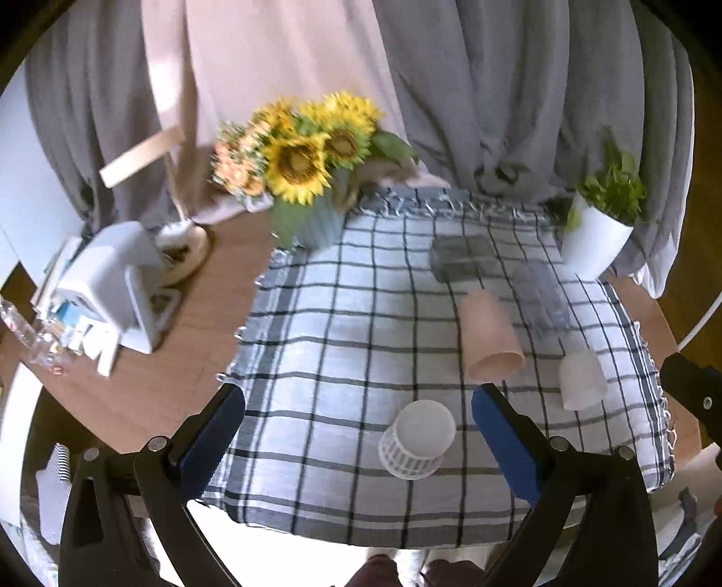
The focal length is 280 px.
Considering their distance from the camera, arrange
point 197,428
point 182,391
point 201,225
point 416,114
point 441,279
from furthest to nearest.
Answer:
1. point 201,225
2. point 416,114
3. point 441,279
4. point 182,391
5. point 197,428

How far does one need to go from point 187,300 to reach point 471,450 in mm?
518

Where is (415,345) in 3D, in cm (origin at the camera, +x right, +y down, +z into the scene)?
(7.8, 5.3, 36.4)

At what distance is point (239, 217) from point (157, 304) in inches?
11.95

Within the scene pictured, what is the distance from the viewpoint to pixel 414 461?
0.663 ft

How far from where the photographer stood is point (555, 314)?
31.5 cm

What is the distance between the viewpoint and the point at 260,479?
257 mm

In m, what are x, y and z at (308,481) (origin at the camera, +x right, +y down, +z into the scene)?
(-0.053, 0.192, 0.258)

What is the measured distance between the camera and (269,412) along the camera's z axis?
0.313 metres

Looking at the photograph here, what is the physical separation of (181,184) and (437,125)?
2.009 ft

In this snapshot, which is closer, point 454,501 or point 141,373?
point 454,501

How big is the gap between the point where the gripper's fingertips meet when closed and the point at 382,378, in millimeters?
216

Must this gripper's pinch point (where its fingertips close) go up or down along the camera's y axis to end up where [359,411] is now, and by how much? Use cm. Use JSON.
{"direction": "down", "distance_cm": 9.0}

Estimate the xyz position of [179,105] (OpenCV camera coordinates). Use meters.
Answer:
(-0.390, -0.439, 0.392)

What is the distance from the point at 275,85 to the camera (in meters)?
0.376

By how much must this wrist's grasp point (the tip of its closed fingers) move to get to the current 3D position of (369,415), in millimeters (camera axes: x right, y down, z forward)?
(14, 93, 177)

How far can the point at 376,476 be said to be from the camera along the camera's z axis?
0.259 m

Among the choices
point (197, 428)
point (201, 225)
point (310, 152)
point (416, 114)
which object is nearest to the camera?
point (197, 428)

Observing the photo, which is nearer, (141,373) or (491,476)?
(491,476)

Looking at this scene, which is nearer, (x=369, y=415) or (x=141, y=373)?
(x=369, y=415)

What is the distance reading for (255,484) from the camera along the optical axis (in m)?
0.253

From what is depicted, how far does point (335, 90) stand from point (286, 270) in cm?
35.7

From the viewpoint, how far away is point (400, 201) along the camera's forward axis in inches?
22.04

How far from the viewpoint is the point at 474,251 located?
482 mm

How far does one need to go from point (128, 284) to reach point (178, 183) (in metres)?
0.365

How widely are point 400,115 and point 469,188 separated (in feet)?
0.724

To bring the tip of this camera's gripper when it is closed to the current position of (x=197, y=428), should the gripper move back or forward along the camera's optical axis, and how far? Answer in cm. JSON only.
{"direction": "back", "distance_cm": 5.7}
